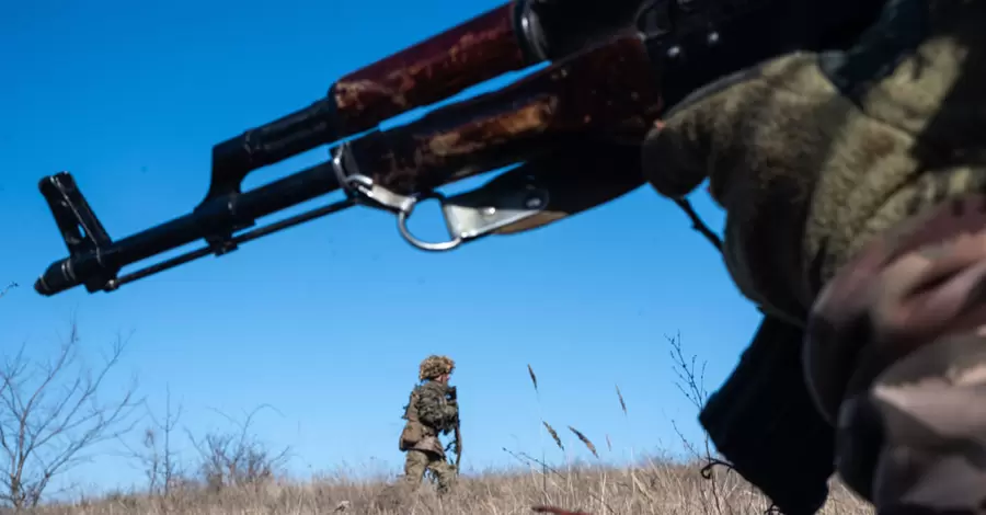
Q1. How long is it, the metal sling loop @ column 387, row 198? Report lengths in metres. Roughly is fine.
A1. roughly 0.09 meters

